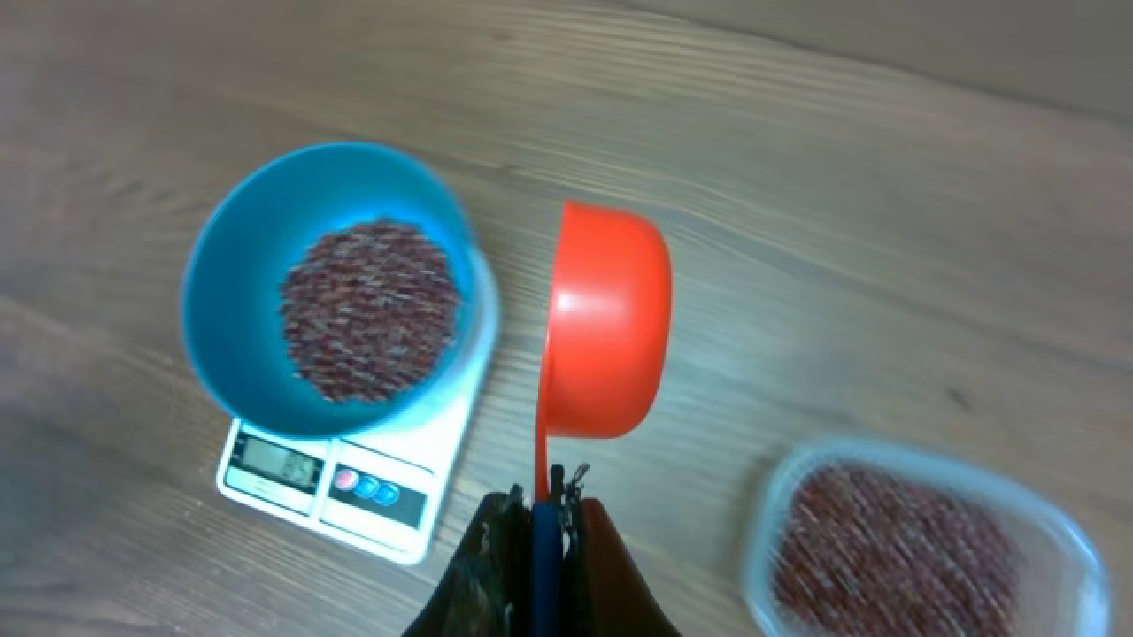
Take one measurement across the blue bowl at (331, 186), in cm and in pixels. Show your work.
Real size: about 16.1 cm
Edges: (184, 289), (473, 289)
Size in pixels = 473 - 184 = 289 px
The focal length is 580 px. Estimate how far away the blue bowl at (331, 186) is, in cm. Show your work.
Depth = focal length * real size / size in pixels = 580 * 16.1 / 289 = 32.3 cm
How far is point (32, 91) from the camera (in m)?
0.49
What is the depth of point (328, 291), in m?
0.37
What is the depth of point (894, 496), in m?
0.32
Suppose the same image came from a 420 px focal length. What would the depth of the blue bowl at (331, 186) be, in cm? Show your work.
Depth = focal length * real size / size in pixels = 420 * 16.1 / 289 = 23.4 cm
